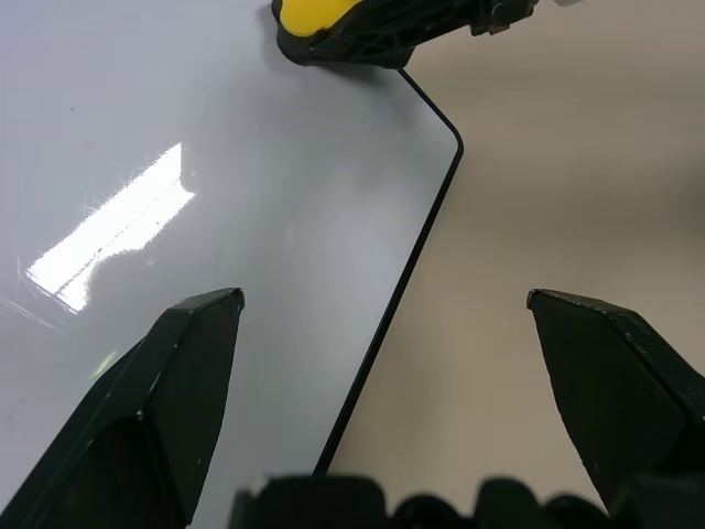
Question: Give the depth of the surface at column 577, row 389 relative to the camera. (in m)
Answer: It's roughly 0.084m from the lens.

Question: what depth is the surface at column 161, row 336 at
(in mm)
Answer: Roughly 70mm.

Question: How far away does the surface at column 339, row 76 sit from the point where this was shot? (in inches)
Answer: Close to 7.7in.

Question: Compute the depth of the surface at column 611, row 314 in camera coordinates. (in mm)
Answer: Maybe 76mm.

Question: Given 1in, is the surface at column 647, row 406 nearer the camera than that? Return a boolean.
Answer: False

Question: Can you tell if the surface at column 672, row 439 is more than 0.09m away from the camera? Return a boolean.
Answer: False

